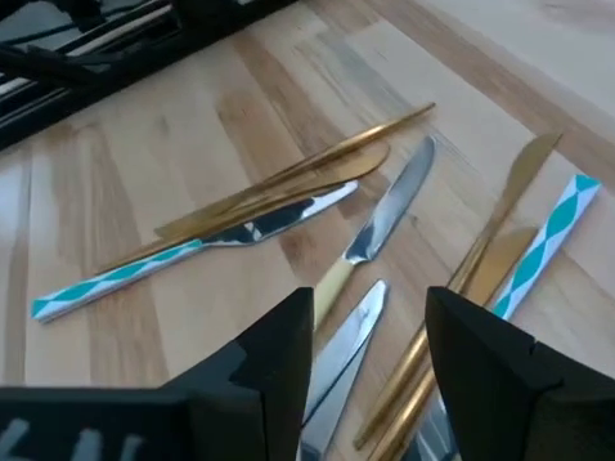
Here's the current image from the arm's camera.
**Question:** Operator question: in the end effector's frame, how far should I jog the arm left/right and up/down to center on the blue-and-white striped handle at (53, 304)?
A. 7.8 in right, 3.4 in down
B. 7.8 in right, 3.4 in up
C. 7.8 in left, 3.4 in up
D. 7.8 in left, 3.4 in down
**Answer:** D. 7.8 in left, 3.4 in down

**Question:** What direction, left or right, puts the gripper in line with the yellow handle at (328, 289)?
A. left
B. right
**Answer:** A. left

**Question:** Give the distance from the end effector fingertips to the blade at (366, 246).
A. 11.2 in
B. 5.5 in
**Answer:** B. 5.5 in

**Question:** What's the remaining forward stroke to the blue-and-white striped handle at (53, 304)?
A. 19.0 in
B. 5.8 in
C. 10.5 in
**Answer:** B. 5.8 in

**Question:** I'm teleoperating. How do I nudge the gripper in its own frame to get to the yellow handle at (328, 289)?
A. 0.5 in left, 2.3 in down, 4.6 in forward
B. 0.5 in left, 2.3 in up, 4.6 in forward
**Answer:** A. 0.5 in left, 2.3 in down, 4.6 in forward

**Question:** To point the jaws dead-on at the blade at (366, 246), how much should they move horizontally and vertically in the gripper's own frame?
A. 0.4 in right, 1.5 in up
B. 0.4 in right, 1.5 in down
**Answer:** B. 0.4 in right, 1.5 in down

